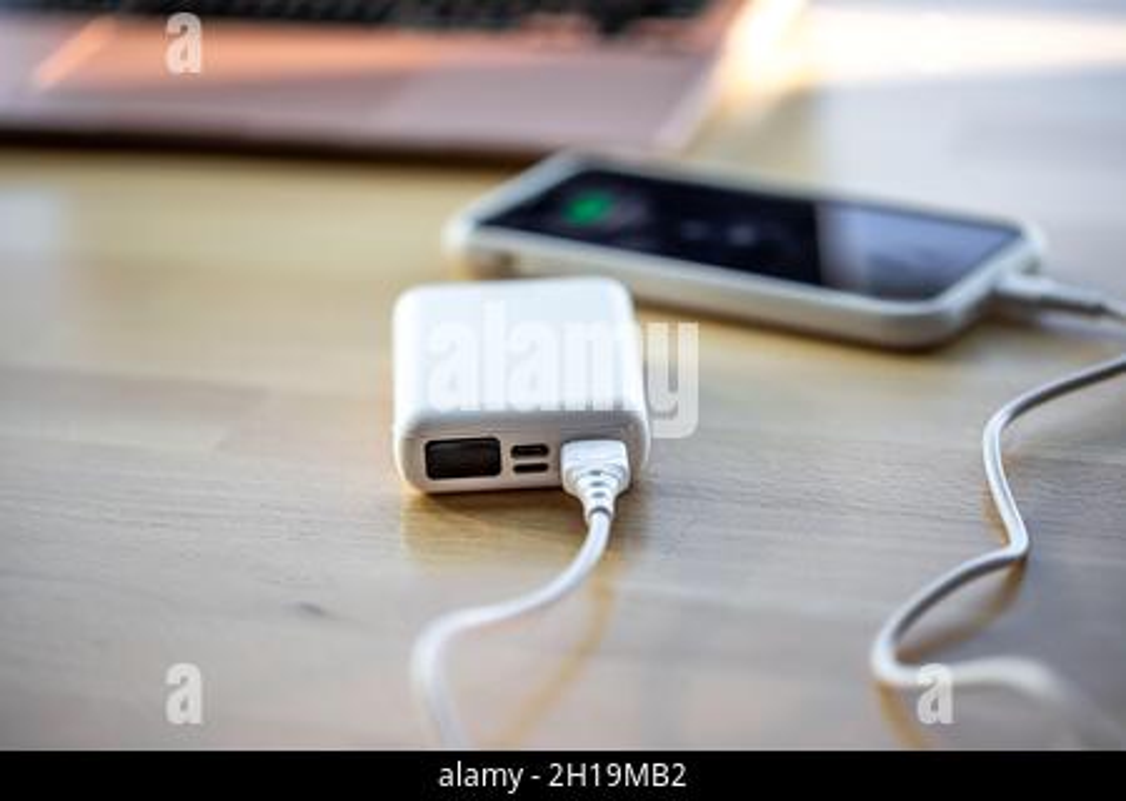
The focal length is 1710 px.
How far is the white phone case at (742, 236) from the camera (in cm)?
71.4
